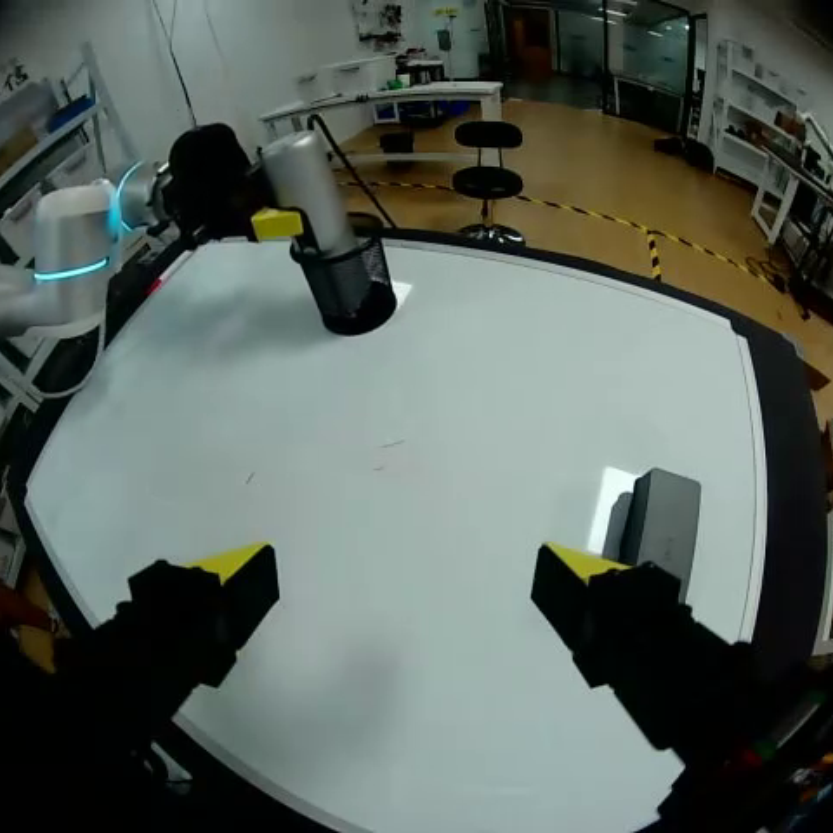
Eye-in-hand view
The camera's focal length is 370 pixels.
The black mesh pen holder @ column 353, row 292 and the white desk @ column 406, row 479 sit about 18.0 centimetres from each other.
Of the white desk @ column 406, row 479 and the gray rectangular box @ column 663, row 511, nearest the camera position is the gray rectangular box.
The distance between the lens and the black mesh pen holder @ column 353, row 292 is 32.8 centimetres.
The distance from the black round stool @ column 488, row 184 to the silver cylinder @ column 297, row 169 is 146.6 centimetres.
